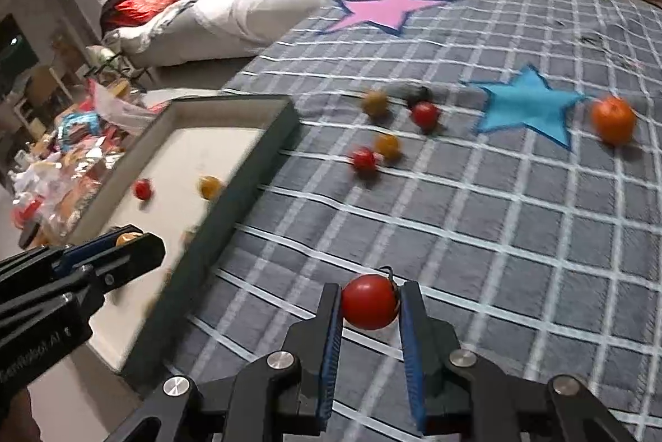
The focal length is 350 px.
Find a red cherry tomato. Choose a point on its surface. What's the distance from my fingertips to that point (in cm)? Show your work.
Where the fingertips would meet: at (371, 303), depth ≈ 12.9 cm
Red cherry tomato: at (369, 301), depth ≈ 11.1 cm
Forward = object depth − fingertip depth = 11.1 − 12.9 = -1.8 cm
Right of the fingertips ≈ -0.1 cm
Down from the fingertips ≈ -0.6 cm
Straight-line distance = √(forward² + right² + down²) = √((-1.8)² + (-0.1)² + (-0.6)²) = 1.9 cm
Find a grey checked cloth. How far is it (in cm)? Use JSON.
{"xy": [596, 263], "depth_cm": 18.2}
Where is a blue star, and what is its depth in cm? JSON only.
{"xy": [524, 101], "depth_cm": 27.7}
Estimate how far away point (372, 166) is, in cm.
26.6
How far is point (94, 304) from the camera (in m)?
0.11
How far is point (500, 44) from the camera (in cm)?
35.3
